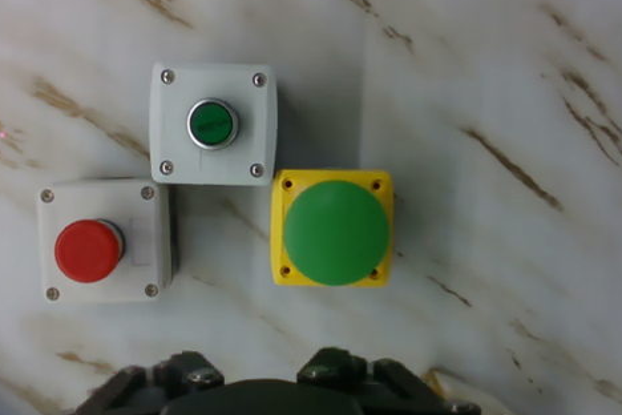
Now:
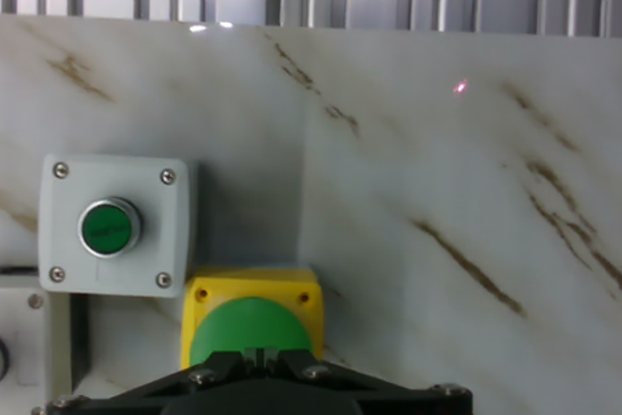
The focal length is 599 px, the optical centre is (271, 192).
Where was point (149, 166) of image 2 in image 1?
[243, 71]
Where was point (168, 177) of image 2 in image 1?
[259, 80]
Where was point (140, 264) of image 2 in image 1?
[237, 156]
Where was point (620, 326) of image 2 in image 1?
out of view
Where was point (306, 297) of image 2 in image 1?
[377, 184]
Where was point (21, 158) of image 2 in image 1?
[114, 82]
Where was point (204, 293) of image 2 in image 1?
[289, 183]
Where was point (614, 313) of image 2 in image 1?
out of view
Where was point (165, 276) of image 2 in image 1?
[258, 167]
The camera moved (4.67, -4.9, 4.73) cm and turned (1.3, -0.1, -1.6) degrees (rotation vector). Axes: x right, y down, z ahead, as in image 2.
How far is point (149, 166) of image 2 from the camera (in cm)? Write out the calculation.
In image 1: (243, 71)
Lens distortion: small
Without the rotation = (243, 71) rotated by (-1.3, 0.1, 1.6) degrees = (247, 84)
Disparity in x = 247 - 149 = 98 px
Pixels from centre = 247 - 271 = -24 px
Depth = (focal length · move right - pixels from centre · move ahead) / disparity = (599 · 4.67 - (-24) · 4.73) / 98 = (2797.33 - (-113.52)) / 98 = 2910.85 / 98 = 29.7 cm
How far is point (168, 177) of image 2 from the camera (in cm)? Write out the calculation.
In image 1: (259, 80)
Lens distortion: small
Without the rotation = (259, 80) rotated by (-1.3, 0.1, 1.6) degrees = (263, 94)
Disparity in x = 263 - 168 = 95 px
Pixels from centre = 263 - 271 = -8 px
Depth = (focal length · move right - pixels from centre · move ahead) / disparity = (599 · 4.67 - (-8) · 4.73) / 95 = (2797.33 - (-37.84)) / 95 = 2835.17 / 95 = 29.8 cm
